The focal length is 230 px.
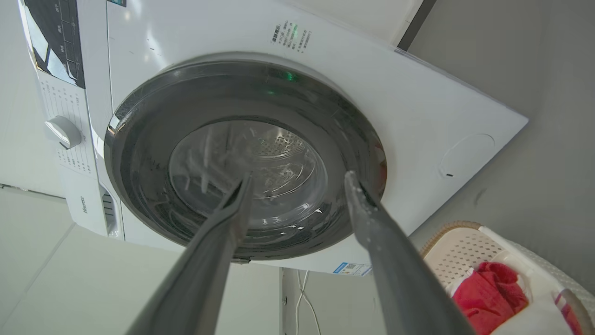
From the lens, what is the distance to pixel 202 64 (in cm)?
27.7

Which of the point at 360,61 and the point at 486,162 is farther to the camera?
the point at 486,162

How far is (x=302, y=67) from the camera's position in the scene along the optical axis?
1.029 ft

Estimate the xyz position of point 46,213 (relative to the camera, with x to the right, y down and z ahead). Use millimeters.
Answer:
(-1281, 250, 1130)

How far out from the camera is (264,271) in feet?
4.618

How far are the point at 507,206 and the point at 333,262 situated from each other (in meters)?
0.451

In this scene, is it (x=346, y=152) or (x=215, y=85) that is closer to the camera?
(x=215, y=85)

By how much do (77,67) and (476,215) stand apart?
0.792 m

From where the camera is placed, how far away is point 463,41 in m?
0.637

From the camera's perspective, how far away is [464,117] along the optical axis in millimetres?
407

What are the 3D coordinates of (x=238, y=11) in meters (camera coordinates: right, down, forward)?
(-0.072, -0.195, 0.289)

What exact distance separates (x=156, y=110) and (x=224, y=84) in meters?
0.111

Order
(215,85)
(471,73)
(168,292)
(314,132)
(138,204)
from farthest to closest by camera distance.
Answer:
(471,73) > (138,204) > (314,132) > (215,85) > (168,292)

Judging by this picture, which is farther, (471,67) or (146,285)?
(146,285)

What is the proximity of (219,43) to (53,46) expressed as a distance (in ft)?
0.846

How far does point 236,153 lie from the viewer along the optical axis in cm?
48.1

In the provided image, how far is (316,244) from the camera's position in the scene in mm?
562

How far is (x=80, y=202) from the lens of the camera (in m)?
0.507

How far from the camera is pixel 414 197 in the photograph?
536mm

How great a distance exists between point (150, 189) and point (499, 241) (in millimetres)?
577

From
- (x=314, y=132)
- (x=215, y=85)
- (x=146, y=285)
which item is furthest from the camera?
(x=146, y=285)

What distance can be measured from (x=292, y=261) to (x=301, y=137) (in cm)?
44.4

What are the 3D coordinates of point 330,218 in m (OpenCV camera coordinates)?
(0.078, 0.118, 0.506)
